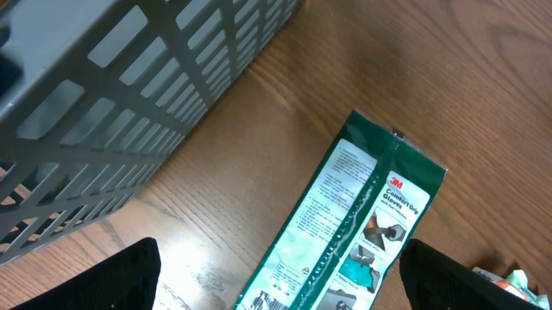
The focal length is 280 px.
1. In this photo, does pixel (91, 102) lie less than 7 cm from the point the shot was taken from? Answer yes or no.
no
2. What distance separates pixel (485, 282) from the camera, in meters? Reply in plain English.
The depth of pixel (485, 282) is 0.065 m.
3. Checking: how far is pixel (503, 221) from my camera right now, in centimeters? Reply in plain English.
The z-distance from the camera to pixel (503, 221) is 34.7 cm.
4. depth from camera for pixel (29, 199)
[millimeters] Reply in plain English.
The camera is separated from pixel (29, 199) by 130 mm.
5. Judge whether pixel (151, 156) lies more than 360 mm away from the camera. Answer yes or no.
no
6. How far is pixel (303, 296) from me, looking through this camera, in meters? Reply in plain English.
Pixel (303, 296) appears at a camera distance of 0.312 m.
